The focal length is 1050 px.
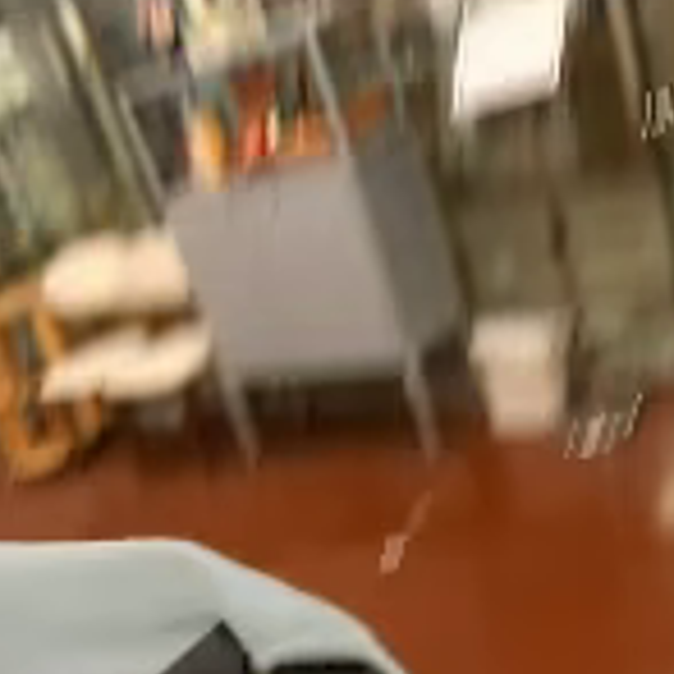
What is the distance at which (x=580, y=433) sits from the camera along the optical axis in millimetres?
2600

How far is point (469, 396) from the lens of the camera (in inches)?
109.79

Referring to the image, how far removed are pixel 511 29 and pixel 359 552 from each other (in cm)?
117.9

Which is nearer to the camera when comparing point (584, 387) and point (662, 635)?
point (662, 635)

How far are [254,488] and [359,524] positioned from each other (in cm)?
45.2

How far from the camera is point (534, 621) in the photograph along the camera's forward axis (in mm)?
1989

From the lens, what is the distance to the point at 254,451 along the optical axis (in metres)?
2.997

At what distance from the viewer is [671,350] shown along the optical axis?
8.339 feet

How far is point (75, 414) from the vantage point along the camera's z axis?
11.316ft

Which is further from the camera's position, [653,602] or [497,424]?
[497,424]

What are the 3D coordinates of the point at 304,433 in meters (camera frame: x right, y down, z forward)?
(-0.094, 0.283, 3.085)

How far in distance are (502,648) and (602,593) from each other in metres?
0.226

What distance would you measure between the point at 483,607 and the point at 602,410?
764mm

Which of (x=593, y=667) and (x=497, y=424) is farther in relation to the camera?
(x=497, y=424)

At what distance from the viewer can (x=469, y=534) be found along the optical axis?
91.78 inches

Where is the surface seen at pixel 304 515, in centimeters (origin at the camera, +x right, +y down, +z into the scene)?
(-8.0, 45.1, 262.7)

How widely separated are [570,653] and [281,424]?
1.467 m

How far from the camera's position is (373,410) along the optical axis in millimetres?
2982

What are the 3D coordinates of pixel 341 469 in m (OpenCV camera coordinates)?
(0.013, 0.355, 2.802)

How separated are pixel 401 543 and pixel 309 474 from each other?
50.6cm

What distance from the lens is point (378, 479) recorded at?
268.8 cm
